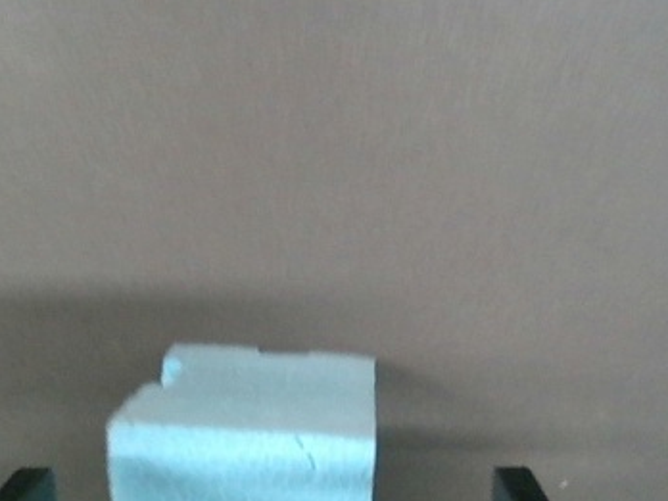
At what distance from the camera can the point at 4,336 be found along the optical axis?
0.721 feet

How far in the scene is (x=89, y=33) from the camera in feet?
0.676

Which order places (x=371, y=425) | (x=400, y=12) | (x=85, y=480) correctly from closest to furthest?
(x=371, y=425), (x=400, y=12), (x=85, y=480)

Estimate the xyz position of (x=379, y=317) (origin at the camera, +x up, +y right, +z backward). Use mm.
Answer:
(-20, 13, -218)

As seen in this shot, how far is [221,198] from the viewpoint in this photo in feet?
0.699

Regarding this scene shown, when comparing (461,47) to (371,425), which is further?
(461,47)

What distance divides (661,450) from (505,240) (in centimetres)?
7.9

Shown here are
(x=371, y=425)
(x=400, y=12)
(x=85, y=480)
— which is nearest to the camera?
(x=371, y=425)

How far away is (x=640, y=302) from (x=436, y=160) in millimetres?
72

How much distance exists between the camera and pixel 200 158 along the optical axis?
0.211m

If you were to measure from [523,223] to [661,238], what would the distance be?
40 mm

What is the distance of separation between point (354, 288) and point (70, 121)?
95mm

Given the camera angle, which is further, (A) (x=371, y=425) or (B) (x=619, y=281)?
(B) (x=619, y=281)

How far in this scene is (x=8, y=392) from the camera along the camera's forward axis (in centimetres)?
22.2

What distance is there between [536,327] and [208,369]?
3.75 inches

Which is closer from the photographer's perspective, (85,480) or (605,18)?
(605,18)

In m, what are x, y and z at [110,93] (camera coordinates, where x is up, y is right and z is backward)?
(0.045, -0.064, -0.208)

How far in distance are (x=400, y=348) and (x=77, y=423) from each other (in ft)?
0.328

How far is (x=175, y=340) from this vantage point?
0.220m

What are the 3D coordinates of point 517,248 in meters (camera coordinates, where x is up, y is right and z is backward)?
(0.001, 0.052, -0.215)

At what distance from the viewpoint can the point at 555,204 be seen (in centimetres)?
21.3

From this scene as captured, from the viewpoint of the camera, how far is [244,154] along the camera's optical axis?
211 millimetres

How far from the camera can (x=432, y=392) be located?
0.222 metres
